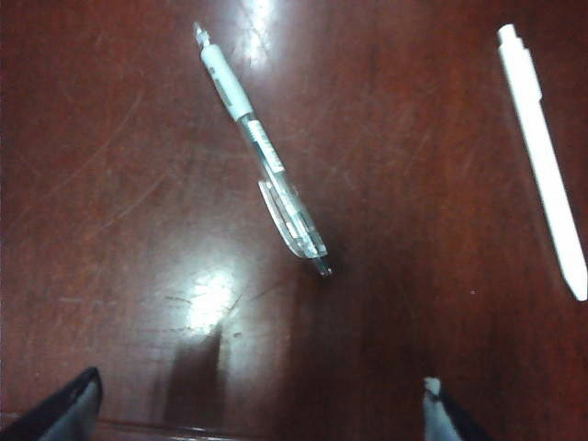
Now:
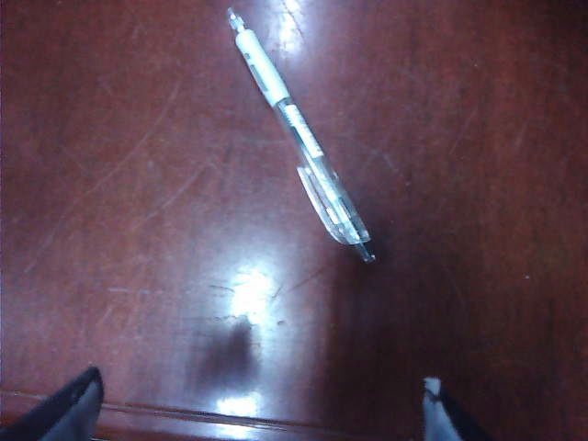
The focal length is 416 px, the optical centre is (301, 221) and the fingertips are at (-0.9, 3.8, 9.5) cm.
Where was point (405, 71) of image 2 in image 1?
[364, 94]
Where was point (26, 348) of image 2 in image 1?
out of view
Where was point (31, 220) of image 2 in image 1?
out of view
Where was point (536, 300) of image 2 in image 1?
[480, 315]
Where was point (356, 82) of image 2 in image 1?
[318, 101]
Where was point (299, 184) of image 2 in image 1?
[259, 197]
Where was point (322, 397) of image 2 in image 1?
[277, 410]
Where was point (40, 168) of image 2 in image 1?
out of view
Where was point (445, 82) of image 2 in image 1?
[401, 106]
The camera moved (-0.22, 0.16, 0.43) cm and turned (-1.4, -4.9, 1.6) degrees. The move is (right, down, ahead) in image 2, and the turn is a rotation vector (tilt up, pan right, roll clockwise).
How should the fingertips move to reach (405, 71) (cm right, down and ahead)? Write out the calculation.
Same point in image 1: (364, 94)
Lens distortion: small
Corrected for the turn = (364, 94) rotated by (1.4, 4.9, -1.6) degrees = (398, 78)
Shift in x = 398 - 405 = -7 px, too small to triangulate
Estimated depth ≈ 20.4 cm
Right of the camera = (x - centre x) * depth / focal length = (405 - 301) * 20.4 / 416 = 5.1 cm
Down from the camera = (y - centre y) * depth / focal length = (71 - 221) * 20.4 / 416 = -7.4 cm
From the fingertips = (right, down, depth) - fingertips = (5.1, -7.4, 20.4) - (-0.9, 3.8, 9.5) = (6.0, -11.2, 10.9) cm
Is that point where the fingertips would close? no
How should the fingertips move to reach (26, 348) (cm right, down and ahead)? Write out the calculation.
Same point in image 1: out of view, so can't triangulate
Estimated depth ≈ 19.4 cm
Right of the camera = (x - centre x) * depth / focal length = (26 - 301) * 19.4 / 416 = -12.8 cm
Down from the camera = (y - centre y) * depth / focal length = (348 - 221) * 19.4 / 416 = 5.9 cm
From the fingertips = (right, down, depth) - fingertips = (-12.8, 5.9, 19.4) - (-0.9, 3.8, 9.5) = (-11.9, 2.1, 9.9) cm
Is that point where the fingertips would close? no
